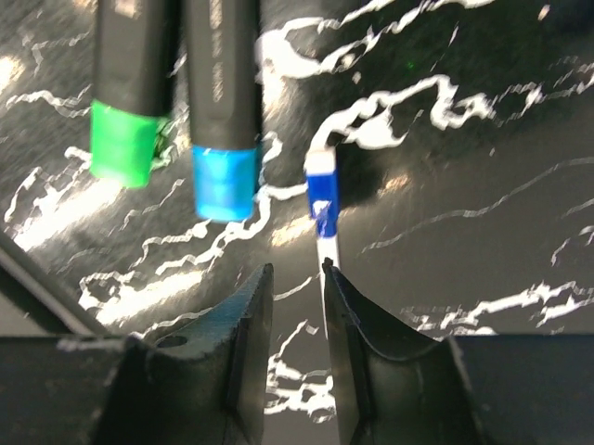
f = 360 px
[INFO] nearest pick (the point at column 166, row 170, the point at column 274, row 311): The point at column 166, row 170.
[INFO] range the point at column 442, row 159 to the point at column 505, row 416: 13.9 centimetres.
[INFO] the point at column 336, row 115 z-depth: 14.9 centimetres.
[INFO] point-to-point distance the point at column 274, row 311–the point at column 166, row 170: 9.6 centimetres.
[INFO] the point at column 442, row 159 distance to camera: 15.4 centimetres.
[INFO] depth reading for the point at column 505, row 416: 3.0 centimetres.
